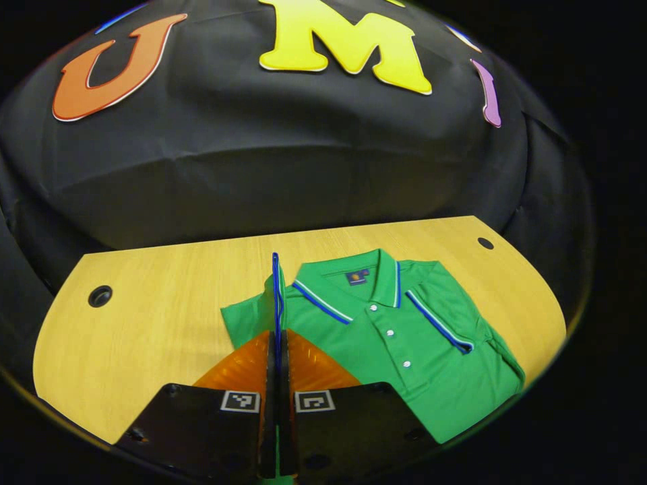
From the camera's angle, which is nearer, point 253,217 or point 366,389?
point 366,389

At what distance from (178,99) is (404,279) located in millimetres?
474

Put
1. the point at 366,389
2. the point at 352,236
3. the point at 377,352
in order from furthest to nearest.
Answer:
the point at 352,236, the point at 377,352, the point at 366,389

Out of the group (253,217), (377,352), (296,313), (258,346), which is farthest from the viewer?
(253,217)

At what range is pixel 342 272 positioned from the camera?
31.4 cm

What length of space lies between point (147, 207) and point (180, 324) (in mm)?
245

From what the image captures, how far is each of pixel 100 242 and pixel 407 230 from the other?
669mm

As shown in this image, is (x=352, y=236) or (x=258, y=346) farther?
(x=352, y=236)

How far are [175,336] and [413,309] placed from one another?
11.93 inches

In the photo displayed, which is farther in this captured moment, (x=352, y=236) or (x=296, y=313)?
(x=352, y=236)

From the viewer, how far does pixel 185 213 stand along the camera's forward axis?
31.7 cm

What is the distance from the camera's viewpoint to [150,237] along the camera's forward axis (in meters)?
0.312

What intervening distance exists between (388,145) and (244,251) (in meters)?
0.342

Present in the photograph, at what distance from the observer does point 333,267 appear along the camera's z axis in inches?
12.50

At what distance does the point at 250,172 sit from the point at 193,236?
175mm

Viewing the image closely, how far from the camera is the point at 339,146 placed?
0.334m

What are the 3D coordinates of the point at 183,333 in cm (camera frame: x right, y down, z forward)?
(-15.7, 12.4, 19.1)

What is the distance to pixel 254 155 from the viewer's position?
11.87 inches

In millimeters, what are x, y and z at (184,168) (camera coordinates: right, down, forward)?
(-215, -139, 271)

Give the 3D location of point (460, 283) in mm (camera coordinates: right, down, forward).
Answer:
(246, 78, 317)

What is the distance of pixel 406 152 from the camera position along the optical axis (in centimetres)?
37.5

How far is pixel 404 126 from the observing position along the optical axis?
0.336m

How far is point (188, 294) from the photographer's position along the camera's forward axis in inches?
9.67
